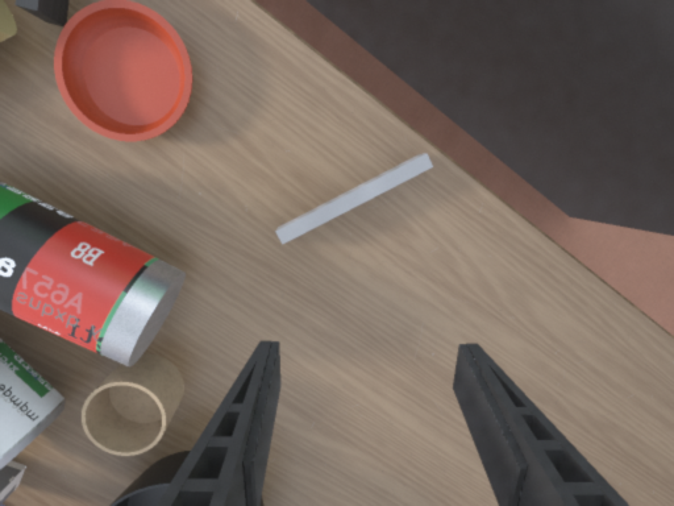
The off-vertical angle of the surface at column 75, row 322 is 77 deg.
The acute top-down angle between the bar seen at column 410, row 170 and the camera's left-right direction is 27 deg.
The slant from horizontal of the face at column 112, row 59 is 0 deg.
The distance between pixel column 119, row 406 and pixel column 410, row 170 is 232 millimetres.
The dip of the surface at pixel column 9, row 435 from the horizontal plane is 56 deg.
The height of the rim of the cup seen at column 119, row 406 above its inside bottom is 28 millimetres.
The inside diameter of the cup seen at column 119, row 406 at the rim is 42 millimetres.
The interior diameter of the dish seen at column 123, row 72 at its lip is 63 millimetres.
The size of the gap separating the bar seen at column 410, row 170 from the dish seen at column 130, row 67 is 80 millimetres.
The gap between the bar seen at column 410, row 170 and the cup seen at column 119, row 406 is 109 millimetres.
